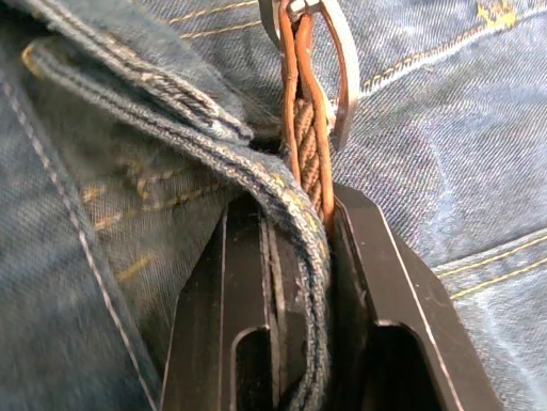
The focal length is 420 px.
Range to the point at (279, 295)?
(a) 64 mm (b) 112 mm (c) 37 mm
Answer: (a) 64 mm
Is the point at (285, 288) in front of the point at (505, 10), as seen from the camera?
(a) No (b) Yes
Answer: (b) Yes
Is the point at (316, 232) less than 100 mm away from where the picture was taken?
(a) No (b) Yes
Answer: (b) Yes
